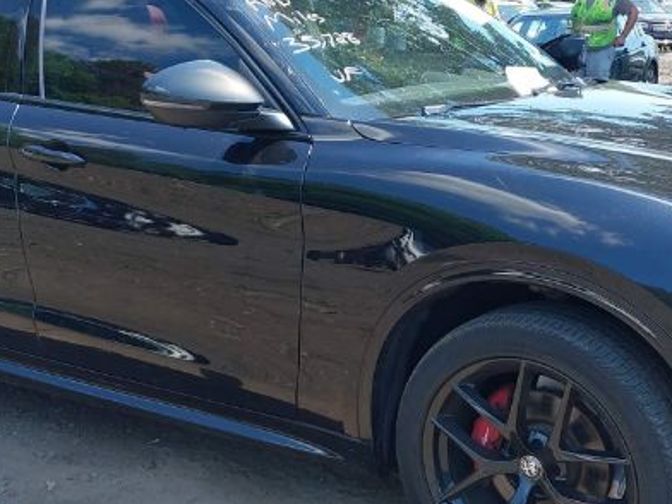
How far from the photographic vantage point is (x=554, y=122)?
3577 millimetres

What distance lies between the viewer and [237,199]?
3538 millimetres

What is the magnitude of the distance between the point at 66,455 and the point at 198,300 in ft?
3.68

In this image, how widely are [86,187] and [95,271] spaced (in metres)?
0.27

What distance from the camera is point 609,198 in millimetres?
3004

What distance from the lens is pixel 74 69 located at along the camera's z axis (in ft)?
13.3

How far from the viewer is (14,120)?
411 centimetres

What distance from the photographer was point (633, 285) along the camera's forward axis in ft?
9.45

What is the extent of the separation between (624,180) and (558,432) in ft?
2.20

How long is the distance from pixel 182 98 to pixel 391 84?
2.39 feet

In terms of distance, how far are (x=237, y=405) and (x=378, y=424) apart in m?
0.48

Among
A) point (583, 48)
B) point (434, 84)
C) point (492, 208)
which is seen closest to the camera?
point (492, 208)

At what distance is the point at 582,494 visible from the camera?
10.1 feet

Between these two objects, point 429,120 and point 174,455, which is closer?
point 429,120

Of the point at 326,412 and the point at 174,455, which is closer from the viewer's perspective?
the point at 326,412

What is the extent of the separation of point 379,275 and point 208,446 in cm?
147

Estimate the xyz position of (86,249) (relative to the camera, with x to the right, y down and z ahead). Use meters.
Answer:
(-0.80, -0.01, 3.91)

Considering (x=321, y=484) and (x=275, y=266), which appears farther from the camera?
(x=321, y=484)

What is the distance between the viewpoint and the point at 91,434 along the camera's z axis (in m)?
4.61

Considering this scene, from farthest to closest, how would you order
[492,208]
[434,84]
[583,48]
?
[583,48] > [434,84] > [492,208]

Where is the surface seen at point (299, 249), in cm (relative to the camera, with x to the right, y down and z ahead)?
(-10, -1, 343)

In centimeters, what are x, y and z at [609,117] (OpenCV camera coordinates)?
(86, -42, 373)

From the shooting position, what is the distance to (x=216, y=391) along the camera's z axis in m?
3.71
